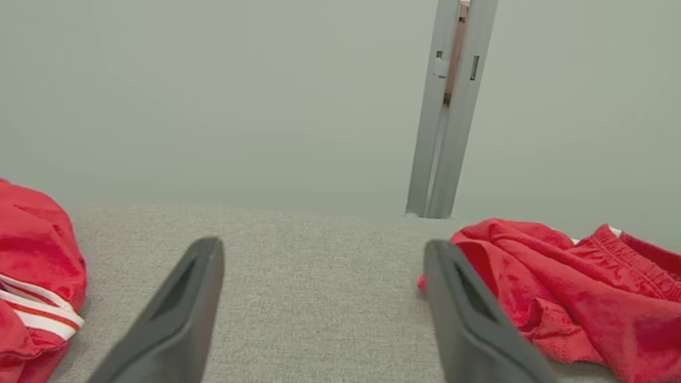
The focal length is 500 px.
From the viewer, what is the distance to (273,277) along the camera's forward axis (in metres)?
0.382

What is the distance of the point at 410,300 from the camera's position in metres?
0.366

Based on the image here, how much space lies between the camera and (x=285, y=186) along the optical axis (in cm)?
82.7

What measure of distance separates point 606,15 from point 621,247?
1.595 ft

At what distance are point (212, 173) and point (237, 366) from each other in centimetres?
55.9

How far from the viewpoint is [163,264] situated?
0.385 metres

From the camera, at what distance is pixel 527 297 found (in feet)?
1.074

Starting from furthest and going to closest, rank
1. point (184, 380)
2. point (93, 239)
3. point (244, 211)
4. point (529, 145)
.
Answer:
point (529, 145) > point (244, 211) > point (93, 239) > point (184, 380)

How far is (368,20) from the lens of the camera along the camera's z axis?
0.741 metres

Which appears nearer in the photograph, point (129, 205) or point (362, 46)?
point (129, 205)

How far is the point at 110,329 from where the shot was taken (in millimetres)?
310

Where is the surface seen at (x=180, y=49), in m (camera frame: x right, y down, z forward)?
(-0.235, -0.209, 0.738)

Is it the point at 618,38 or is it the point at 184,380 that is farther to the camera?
the point at 618,38

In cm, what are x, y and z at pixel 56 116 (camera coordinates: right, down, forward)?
(-44.3, -11.9, 76.3)

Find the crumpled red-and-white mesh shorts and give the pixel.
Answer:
[677,338]

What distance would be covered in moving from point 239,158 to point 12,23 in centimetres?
38.0

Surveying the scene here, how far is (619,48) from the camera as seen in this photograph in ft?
2.507

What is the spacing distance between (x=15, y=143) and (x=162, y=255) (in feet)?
1.789
